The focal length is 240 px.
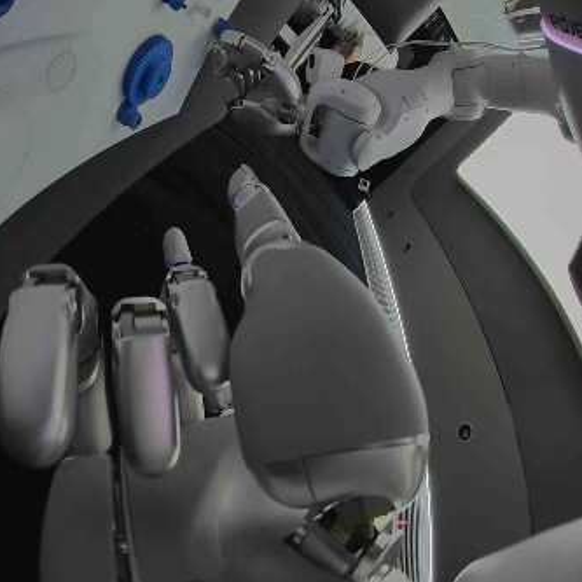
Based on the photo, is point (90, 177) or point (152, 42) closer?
point (152, 42)

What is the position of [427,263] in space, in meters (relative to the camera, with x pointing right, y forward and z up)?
(1.289, 2.066, 0.193)

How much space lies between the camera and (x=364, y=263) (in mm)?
2632

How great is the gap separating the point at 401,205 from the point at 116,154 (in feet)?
9.499

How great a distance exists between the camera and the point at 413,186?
257.9 cm

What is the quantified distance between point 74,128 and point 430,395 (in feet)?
6.621

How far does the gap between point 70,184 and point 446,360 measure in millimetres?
2078

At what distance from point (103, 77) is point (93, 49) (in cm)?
2.9

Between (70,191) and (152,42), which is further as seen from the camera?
(70,191)

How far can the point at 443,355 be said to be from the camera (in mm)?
1632

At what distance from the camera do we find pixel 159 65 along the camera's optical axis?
145mm

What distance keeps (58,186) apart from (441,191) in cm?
293.9

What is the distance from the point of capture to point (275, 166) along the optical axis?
1.817m

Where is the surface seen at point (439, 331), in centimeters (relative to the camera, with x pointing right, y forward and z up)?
(119.8, 173.1, -25.9)

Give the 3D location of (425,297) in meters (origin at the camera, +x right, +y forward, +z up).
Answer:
(1.185, 1.938, -0.057)

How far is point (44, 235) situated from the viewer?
15.2cm

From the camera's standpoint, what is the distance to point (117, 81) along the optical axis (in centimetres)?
12.9

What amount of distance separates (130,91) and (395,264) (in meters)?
2.478

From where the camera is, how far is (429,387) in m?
1.598

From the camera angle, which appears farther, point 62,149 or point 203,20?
point 203,20

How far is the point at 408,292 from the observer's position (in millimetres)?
2083

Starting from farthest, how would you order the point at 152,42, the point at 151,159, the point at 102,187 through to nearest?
the point at 151,159, the point at 102,187, the point at 152,42

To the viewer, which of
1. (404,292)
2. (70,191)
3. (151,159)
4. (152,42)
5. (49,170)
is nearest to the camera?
(49,170)
